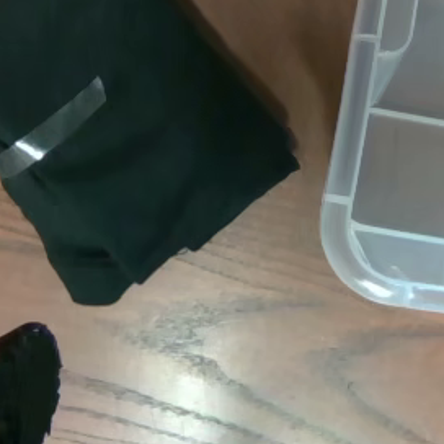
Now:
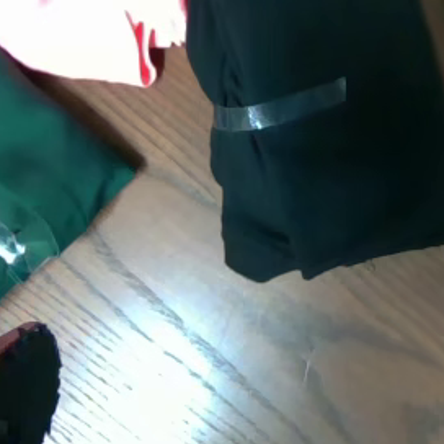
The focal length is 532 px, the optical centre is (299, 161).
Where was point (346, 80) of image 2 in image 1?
[101, 78]
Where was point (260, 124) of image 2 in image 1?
[34, 157]
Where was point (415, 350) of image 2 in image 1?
[297, 298]
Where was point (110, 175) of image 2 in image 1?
out of view
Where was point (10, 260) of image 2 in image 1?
out of view
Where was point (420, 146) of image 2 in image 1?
[202, 109]
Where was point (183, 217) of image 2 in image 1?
[23, 274]
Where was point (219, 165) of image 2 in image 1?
[24, 211]
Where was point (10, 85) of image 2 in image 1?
out of view
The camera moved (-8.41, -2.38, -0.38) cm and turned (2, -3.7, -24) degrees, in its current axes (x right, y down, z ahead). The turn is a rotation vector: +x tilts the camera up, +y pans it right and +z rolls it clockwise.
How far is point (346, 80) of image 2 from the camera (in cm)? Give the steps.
Same point in image 1: (101, 78)
Lens distortion: small
Without the rotation = (101, 78) rotated by (-2, 3.7, 24) degrees = (185, 33)
Shift in x = 185 - 346 = -161 px
Pixels from centre = 185 - 299 = -114 px
Depth = (focal length * move right - pixels from centre * move ahead) / shift = (532 * (-8.41) - (-114) * (-0.38)) / (-161) = (-4474.12 - 43.32) / (-161) = -4517.44 / (-161) = 28.1 cm
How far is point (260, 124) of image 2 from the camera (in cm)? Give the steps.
Same point in image 1: (34, 157)
Lens distortion: small
Without the rotation = (34, 157) rotated by (-2, 3.7, 24) degrees = (95, 78)
Shift in x = 95 - 260 = -165 px
Pixels from centre = 95 - 299 = -204 px
Depth = (focal length * move right - pixels from centre * move ahead) / shift = (532 * (-8.41) - (-204) * (-0.38)) / (-165) = (-4474.12 - 77.52) / (-165) = -4551.64 / (-165) = 27.6 cm
